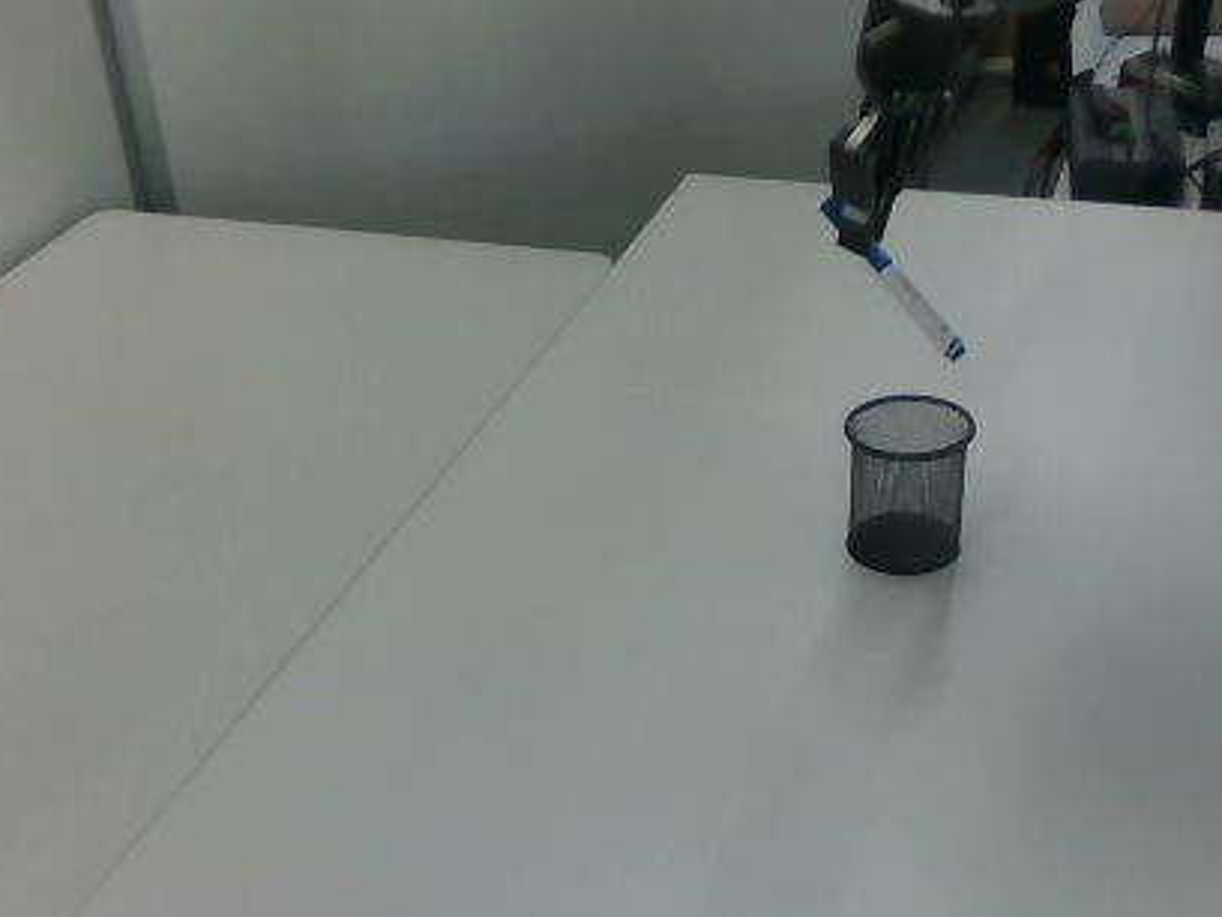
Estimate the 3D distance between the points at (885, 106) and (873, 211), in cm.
8.2
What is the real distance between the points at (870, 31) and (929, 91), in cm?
5.4
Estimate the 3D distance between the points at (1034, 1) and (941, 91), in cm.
17.0
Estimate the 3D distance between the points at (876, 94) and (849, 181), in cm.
5.7
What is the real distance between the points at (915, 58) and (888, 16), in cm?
3.1
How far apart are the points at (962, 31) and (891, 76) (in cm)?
5.1
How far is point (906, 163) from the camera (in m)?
1.24
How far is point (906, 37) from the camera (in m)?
1.14
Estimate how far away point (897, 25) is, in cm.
114.4
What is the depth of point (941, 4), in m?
1.12
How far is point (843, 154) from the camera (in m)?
1.18
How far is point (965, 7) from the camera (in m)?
1.11
